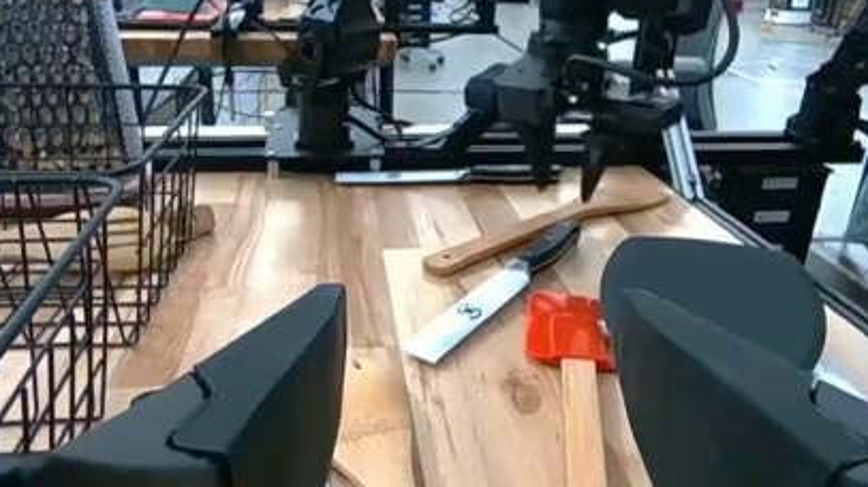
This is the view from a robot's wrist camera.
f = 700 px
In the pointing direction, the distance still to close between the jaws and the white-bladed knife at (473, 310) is 32 cm.
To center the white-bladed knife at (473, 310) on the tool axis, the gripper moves 2 cm right and 17 cm down.
